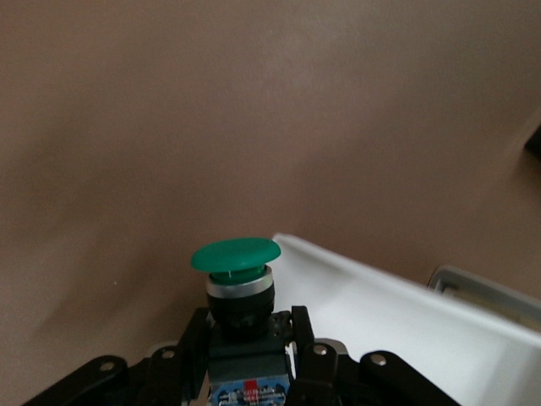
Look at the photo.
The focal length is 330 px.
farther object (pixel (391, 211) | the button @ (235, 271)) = Pixel (391, 211).
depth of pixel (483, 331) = 29.4 centimeters.
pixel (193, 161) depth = 28.4 centimeters.
